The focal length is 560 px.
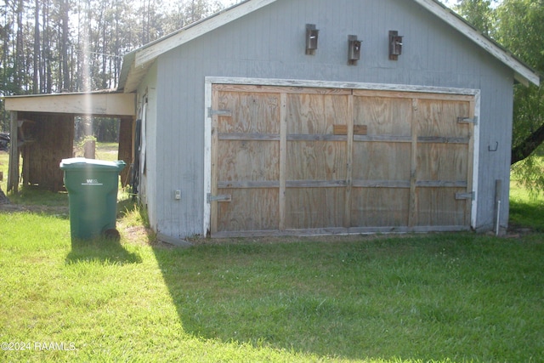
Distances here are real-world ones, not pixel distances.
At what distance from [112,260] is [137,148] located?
17.0ft

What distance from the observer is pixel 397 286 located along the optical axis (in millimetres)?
5699

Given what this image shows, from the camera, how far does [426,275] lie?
6.10 metres

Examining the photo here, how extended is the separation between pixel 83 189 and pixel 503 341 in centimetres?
537

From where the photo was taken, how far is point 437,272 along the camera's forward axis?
6305 mm

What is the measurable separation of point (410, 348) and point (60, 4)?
137 ft

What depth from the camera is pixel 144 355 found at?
12.8ft

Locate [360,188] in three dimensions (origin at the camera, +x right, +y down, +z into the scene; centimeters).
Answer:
(139, 11, 877)

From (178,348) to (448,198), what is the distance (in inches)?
246

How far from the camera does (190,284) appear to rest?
5715mm

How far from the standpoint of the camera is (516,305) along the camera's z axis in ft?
17.0

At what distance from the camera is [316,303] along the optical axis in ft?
16.3

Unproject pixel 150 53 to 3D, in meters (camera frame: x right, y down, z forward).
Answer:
(-1.64, -1.72, 7.50)

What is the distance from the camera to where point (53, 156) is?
14195mm

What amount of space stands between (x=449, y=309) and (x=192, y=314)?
2.25 m

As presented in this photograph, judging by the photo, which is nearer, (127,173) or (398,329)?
(398,329)

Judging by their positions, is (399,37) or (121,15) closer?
(399,37)

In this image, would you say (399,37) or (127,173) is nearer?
(399,37)

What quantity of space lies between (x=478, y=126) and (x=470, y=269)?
344cm

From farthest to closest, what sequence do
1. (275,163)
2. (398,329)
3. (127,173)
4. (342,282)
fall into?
(127,173), (275,163), (342,282), (398,329)

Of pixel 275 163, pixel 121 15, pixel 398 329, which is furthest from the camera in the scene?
pixel 121 15

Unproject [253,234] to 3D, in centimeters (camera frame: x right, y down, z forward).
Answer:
(-27, 78, 827)

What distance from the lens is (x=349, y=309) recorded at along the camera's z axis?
16.2ft
